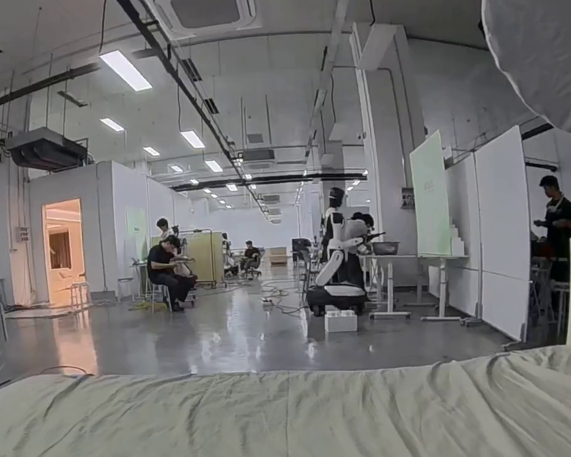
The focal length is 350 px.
Of the surface at (x=95, y=97) and the surface at (x=431, y=284), the one in front from the camera's view is the surface at (x=431, y=284).
Between the surface at (x=278, y=176) and the surface at (x=248, y=356), the one that lies farther from the camera is the surface at (x=278, y=176).
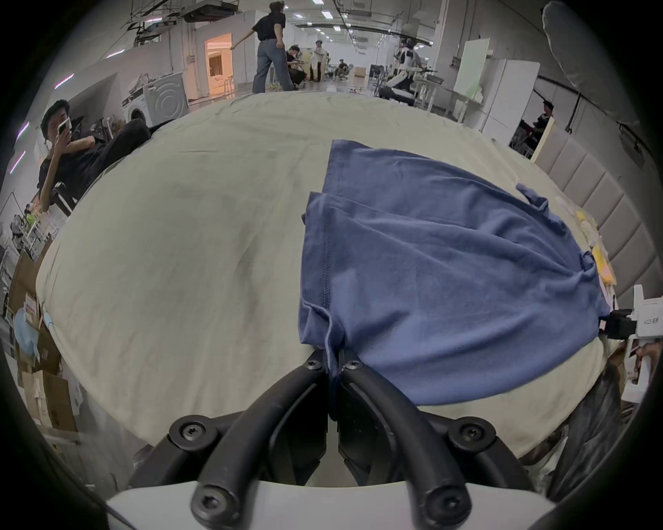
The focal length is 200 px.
Of the surface at (x=333, y=245) and the surface at (x=288, y=342), the one in front from the camera's view is the surface at (x=288, y=342).
Between the surface at (x=286, y=367) and the surface at (x=294, y=192), the one that lies farther from the camera is the surface at (x=294, y=192).
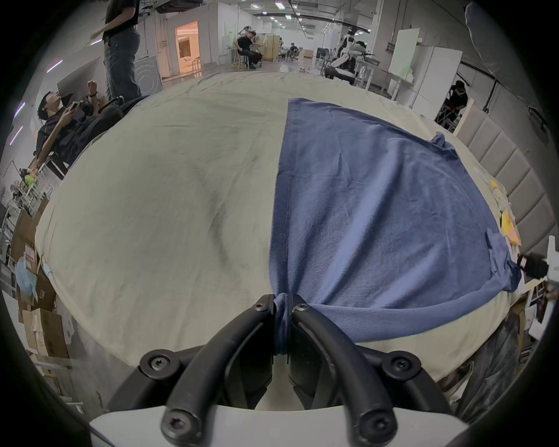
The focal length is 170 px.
Of the surface at (x=374, y=223) and the surface at (x=355, y=193), the one in front from the camera's view is the surface at (x=374, y=223).
Between the surface at (x=317, y=83) and the surface at (x=239, y=143), the one that lies farther from the camera is the surface at (x=317, y=83).
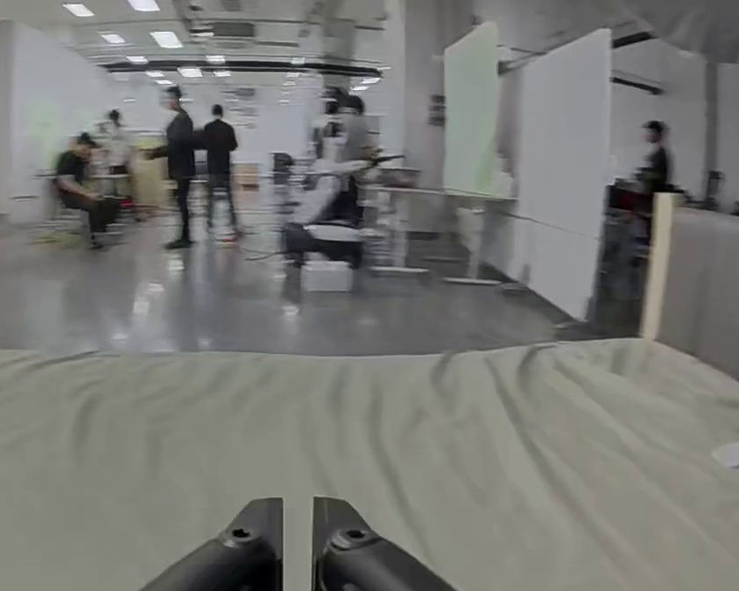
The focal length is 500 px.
Of the surface at (x=565, y=387) and the surface at (x=61, y=250), the one in front from the camera's view is the surface at (x=565, y=387).
Between the surface at (x=242, y=572) and the surface at (x=342, y=56), the one that lies farther from the camera is the surface at (x=342, y=56).
